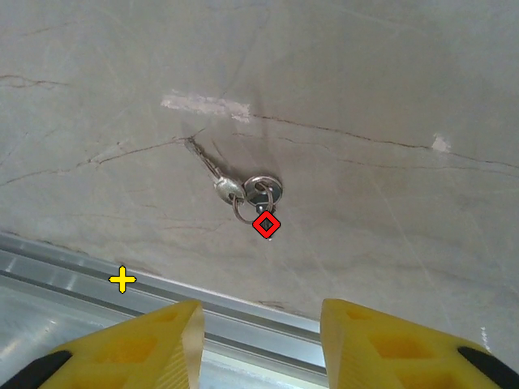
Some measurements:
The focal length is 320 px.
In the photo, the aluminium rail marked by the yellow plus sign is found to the left of the gripper.
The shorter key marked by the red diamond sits 0.125 m from the camera.
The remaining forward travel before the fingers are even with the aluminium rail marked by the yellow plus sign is 0.071 m.
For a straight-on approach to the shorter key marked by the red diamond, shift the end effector 0.002 m to the right and 0.007 m up.
